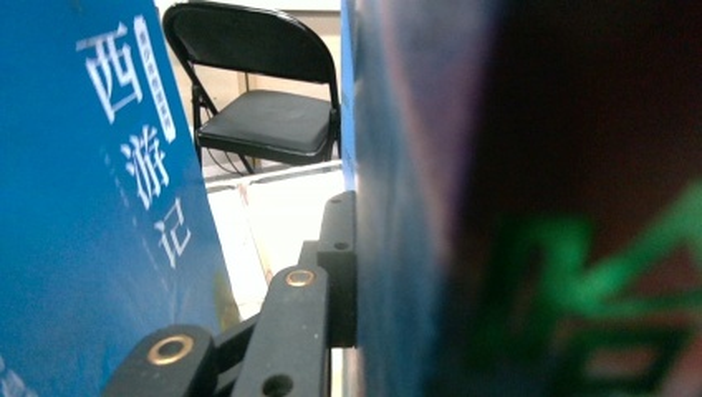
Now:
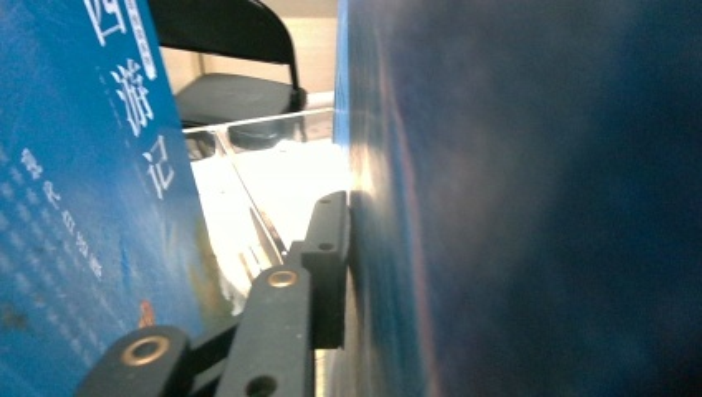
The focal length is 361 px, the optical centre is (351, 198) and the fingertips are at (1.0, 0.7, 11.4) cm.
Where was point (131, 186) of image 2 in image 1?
[135, 269]
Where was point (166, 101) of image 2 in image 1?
[185, 160]
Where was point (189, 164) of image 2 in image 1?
[211, 216]
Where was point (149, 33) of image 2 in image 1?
[171, 94]
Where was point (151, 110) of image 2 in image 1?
[167, 174]
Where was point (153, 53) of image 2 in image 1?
[173, 113]
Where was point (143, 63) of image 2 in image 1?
[161, 126]
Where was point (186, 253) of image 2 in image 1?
[200, 317]
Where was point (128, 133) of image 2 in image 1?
[136, 208]
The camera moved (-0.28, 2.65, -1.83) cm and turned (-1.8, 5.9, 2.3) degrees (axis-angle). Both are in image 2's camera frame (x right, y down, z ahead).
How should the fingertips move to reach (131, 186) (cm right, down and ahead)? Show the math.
In image 1: (135, 269)
Lens distortion: small
With the camera's turn undone = (135, 269) rotated by (1.8, -5.9, -2.3) degrees = (86, 272)
Shift in y = 272 - 186 = 86 px
Pixels from centre = 272 - 198 = 74 px
Depth = (focal length × move down - pixels from centre × move ahead) / shift = (361 × 2.65 - 74 × (-1.83)) / 86 = (956.65 - (-135.42)) / 86 = 1092.07 / 86 = 12.7 cm
Right of the camera = (x - centre x) × depth / focal length = (131 - 351) × 12.7 / 361 = -7.7 cm
Down from the camera = (y - centre y) × depth / focal length = (186 - 198) × 12.7 / 361 = -0.4 cm
From the fingertips = (right, down, depth) - fingertips = (-7.7, -0.4, 12.7) - (1.0, 0.7, 11.4) = (-8.7, -1.1, 1.3) cm
Between the fingers? no
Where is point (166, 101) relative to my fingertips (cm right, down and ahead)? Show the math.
In image 1: (185, 160)
Lens distortion: small
With the camera's turn undone = (185, 160) rotated by (1.8, -5.9, -2.3) degrees = (135, 154)
Shift in y = 154 - 101 = 53 px
Pixels from centre = 154 - 198 = -44 px
Depth = (focal length × move down - pixels from centre × move ahead) / shift = (361 × 2.65 - (-44) × (-1.83)) / 53 = (956.65 - 80.52) / 53 = 876.13 / 53 = 16.5 cm
Right of the camera = (x - centre x) × depth / focal length = (166 - 351) × 16.5 / 361 = -8.5 cm
Down from the camera = (y - centre y) × depth / focal length = (101 - 198) × 16.5 / 361 = -4.4 cm
From the fingertips = (right, down, depth) - fingertips = (-8.5, -4.4, 16.5) - (1.0, 0.7, 11.4) = (-9.5, -5.1, 5.1) cm
Between the fingers? no
